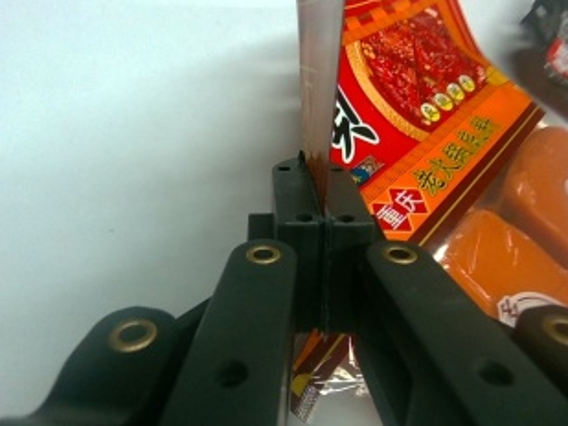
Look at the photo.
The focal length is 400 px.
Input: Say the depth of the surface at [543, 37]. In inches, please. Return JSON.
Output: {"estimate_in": 8.3}
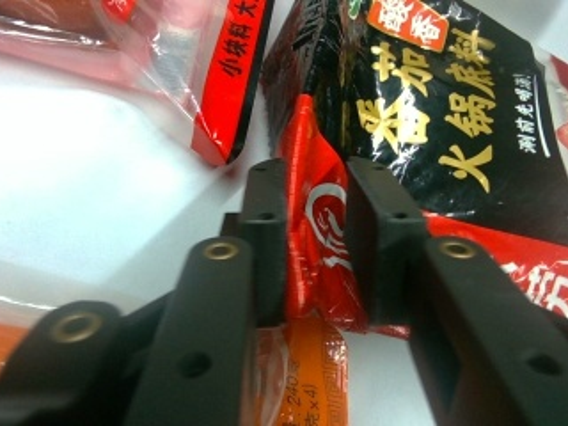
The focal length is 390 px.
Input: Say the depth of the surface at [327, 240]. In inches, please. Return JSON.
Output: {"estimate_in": 3.3}
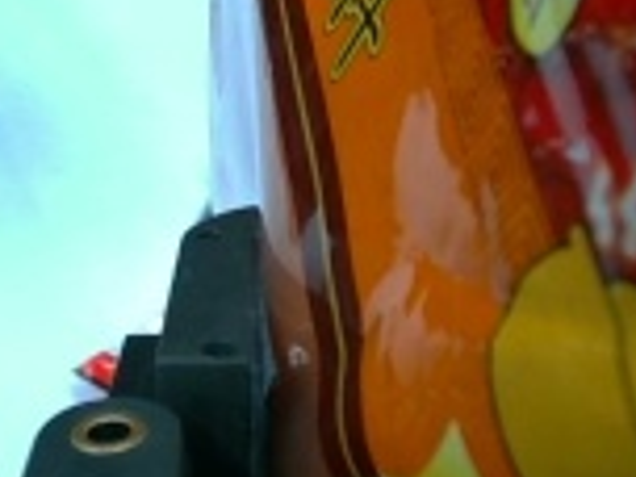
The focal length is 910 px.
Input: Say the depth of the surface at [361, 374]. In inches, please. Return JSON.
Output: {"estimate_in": 2.9}
